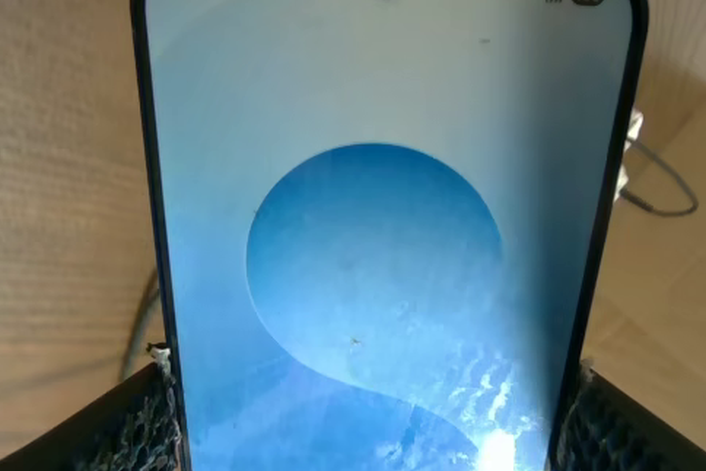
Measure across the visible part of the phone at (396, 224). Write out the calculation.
Physical size ~ 7.5 cm
Endpoints: (155, 224), (606, 224)
Size in pixels = 606 - 155 = 451 px
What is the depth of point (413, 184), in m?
0.076
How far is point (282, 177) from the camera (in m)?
0.076
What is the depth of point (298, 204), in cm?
7.7
